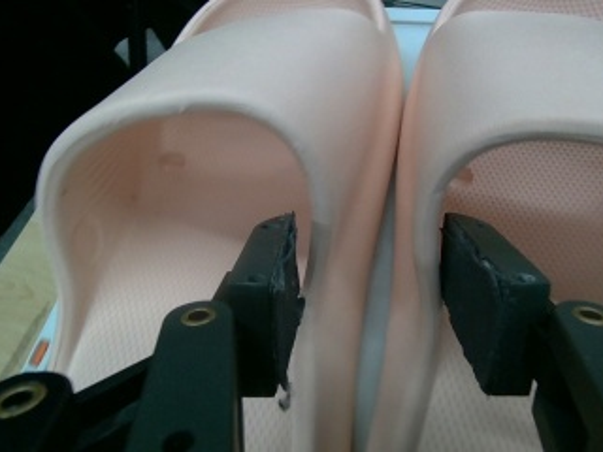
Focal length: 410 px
(1) Roughly how far is the surface at 17,319 from the surface at 23,332 in the actual scene?
Solution: It's about 1.5 centimeters.
(2) Taking 65 centimeters as the threshold, is the surface at 14,298 beyond it from the camera?
Solution: no
(3) From where this photo was taken, how far away is the surface at 23,332?
Solution: Somewhere near 37.6 centimeters.
